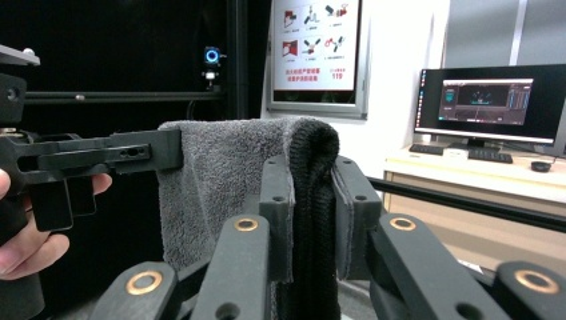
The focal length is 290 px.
- what depth is the poster near <314, 46> at
- That's 1.46 metres.
- Distance of pixel <75, 248> from camera < 0.63 metres?
- No.
- Distance of pixel <377, 94> from camera < 1 metre?
- No.
- How far does the camera sit from pixel <395, 166>?
- Approximately 1.33 metres.
- Distance, pixel <377, 94> to the poster near <314, 46>?
- Somewhere around 0.40 metres.
- distance pixel <425, 18> and pixel <395, 166>
- Around 0.88 metres.
- Tell me whether pixel <425, 18> is closer to the camera than pixel <533, 83>.
- No.
